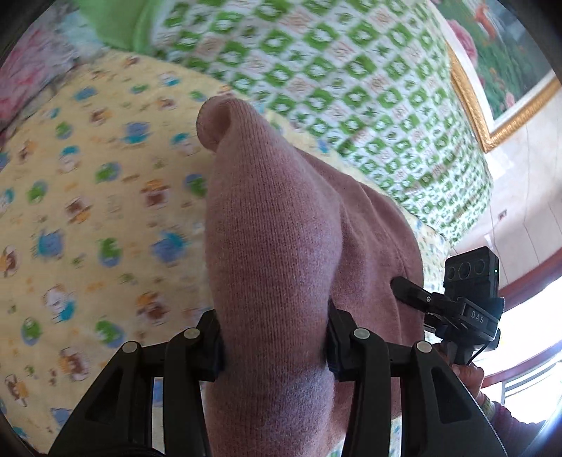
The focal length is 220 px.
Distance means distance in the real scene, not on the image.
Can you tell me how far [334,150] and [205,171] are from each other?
274 mm

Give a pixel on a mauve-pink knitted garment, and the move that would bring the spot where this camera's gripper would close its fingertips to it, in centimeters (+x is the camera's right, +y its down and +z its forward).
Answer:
[274,228], offset (-0.1, -3.8, -4.7)

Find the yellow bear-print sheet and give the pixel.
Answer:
(88, 211)

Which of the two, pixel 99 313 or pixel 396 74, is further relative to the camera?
pixel 396 74

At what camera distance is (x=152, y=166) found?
0.652 feet

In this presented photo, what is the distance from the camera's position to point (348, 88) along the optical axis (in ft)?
0.93

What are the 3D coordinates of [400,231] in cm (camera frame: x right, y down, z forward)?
(12.6, -0.5, 19.4)

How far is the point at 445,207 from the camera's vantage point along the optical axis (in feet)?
1.83

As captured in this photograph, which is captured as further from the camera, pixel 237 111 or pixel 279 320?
pixel 237 111

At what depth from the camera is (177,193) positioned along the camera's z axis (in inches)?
8.27

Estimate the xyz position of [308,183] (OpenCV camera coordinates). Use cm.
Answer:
(1.6, -2.6, 10.3)

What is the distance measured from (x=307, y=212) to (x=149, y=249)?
163mm

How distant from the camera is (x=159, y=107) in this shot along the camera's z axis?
211 mm

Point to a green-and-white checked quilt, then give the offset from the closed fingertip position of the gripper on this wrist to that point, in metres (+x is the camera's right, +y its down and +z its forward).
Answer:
(316, 70), offset (0.063, -0.294, 0.131)

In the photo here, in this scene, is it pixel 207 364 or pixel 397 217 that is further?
pixel 397 217

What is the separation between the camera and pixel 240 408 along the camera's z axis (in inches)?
2.51

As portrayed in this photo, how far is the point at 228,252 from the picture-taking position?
82 mm

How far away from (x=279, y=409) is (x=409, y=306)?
149 mm

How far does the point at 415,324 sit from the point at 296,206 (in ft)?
0.53

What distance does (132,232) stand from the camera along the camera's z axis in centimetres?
17.6
